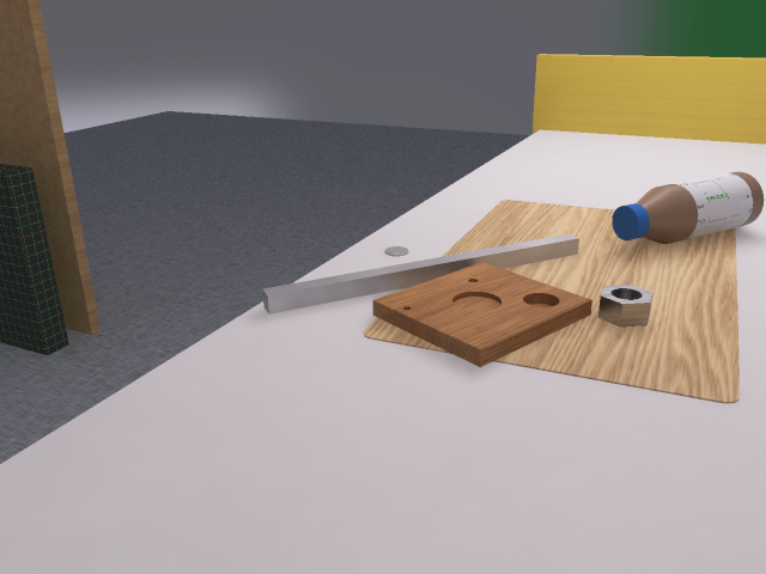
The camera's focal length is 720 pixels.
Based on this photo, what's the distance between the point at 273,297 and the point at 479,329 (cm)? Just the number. 15
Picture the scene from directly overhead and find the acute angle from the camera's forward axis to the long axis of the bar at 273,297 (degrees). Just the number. 66
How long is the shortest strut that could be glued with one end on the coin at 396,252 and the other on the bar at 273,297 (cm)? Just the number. 5
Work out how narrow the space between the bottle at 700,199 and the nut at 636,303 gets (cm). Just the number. 11
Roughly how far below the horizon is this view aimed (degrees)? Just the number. 22
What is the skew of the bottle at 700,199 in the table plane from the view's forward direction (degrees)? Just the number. 62
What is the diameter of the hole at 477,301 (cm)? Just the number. 3
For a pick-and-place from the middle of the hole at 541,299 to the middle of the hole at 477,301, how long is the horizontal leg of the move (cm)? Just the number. 4
